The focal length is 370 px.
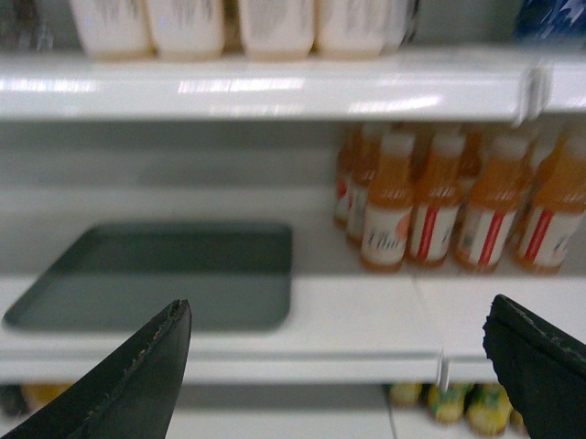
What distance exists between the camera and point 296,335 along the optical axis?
422mm

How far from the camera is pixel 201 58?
31.3cm

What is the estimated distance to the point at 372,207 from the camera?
1.578 ft

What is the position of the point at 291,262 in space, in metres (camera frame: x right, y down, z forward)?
(-0.013, 0.054, 0.531)

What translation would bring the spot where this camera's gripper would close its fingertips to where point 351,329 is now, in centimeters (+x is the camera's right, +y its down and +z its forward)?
(5.1, 10.0, 33.1)

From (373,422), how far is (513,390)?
0.616 metres

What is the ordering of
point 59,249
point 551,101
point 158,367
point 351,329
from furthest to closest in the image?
point 59,249 → point 351,329 → point 551,101 → point 158,367

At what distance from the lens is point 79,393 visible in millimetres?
66

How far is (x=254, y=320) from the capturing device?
17.17 inches

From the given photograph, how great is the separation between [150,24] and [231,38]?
0.067m

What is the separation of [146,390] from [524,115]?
0.289m

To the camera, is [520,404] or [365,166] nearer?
[520,404]

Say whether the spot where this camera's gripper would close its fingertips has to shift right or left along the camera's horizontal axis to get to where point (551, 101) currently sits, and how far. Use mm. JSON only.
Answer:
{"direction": "right", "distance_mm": 167}

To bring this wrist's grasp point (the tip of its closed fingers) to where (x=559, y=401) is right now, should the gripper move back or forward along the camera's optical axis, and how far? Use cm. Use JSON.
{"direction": "back", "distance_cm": 2.7}

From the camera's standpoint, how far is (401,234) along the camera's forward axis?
491mm

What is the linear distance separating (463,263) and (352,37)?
0.367 meters

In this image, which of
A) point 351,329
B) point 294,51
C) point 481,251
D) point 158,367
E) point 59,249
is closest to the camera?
point 158,367

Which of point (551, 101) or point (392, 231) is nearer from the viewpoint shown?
point (551, 101)

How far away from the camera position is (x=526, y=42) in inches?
16.52

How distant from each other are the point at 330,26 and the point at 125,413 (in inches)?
12.05

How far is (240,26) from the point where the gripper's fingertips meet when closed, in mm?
302

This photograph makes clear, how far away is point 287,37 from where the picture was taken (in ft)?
0.963

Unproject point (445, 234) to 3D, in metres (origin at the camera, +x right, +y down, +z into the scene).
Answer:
(0.202, 0.012, 0.507)

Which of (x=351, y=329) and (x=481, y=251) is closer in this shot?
(x=351, y=329)

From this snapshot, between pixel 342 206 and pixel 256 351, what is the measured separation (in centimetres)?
28.7

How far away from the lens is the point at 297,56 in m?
0.304

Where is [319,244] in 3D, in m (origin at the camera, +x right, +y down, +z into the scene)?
(0.030, 0.030, 0.585)
